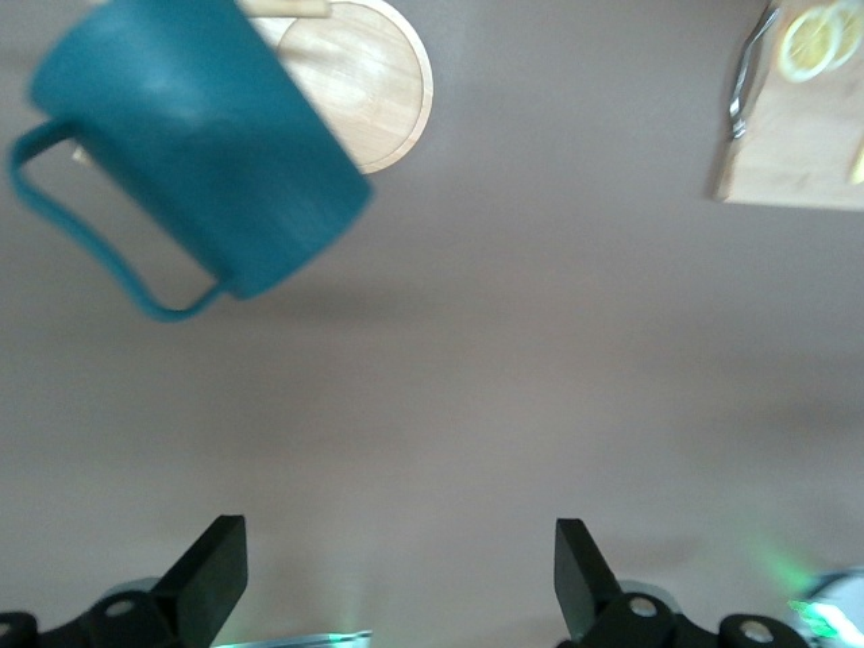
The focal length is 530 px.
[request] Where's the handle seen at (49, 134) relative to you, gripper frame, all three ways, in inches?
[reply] left: 6.8 in, then up: 5.8 in, then forward: 3.7 in
